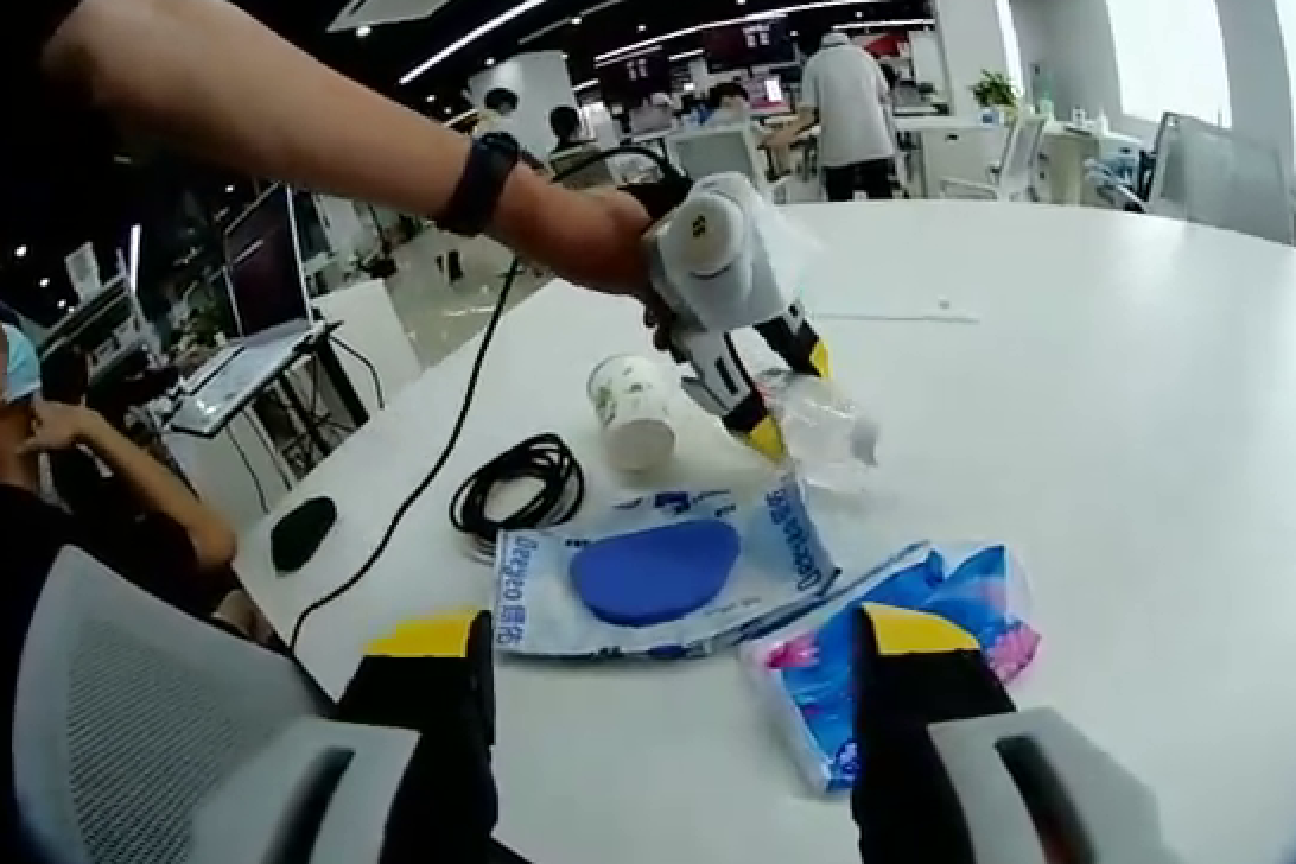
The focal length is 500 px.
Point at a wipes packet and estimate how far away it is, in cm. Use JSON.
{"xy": [782, 577], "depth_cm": 26.6}
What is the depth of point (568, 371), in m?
0.585
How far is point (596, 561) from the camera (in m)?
0.312
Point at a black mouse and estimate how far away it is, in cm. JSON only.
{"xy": [307, 523], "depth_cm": 41.6}
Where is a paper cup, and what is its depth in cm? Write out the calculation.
Position in the image: (627, 385)
Endpoints: (621, 357), (649, 468)
Span in pixels = sqrt((649 - 621)**2 + (468 - 357)**2) = 114 px
Actual span ~ 9.4 cm
Distance from the camera = focal length * actual span / span in pixels = 500 * 9.4 / 114 = 41.2 cm
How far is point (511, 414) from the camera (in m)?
0.533
